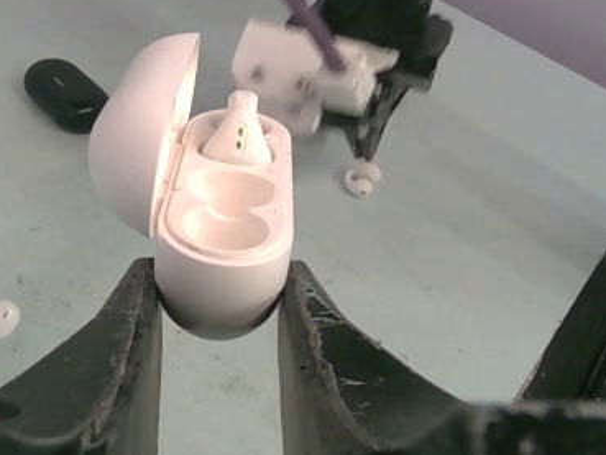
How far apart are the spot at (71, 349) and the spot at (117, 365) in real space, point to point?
1.1 centimetres
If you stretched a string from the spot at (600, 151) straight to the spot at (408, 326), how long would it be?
31.4 centimetres
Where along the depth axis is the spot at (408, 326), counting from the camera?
40.4 centimetres
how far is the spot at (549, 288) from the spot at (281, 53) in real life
26.1 centimetres
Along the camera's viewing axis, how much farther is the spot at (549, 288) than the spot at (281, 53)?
16.8 centimetres
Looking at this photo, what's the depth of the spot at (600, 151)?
62.0 centimetres
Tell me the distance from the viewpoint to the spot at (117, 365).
8.9 centimetres
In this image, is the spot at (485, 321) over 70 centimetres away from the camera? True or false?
false
